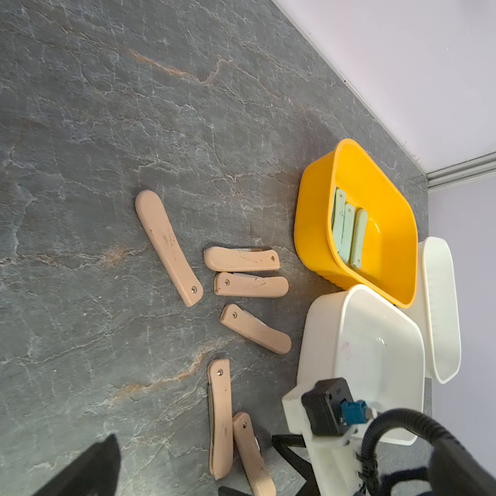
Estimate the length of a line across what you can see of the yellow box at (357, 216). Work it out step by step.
Physical size ≈ 16.9 cm
Edges: (353, 285), (362, 149)
Size in the image = sqrt((362 - 353)^2 + (285 - 149)^2) = 136 px
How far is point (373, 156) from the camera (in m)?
0.590
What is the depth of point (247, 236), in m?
0.353
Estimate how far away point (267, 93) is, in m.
0.397
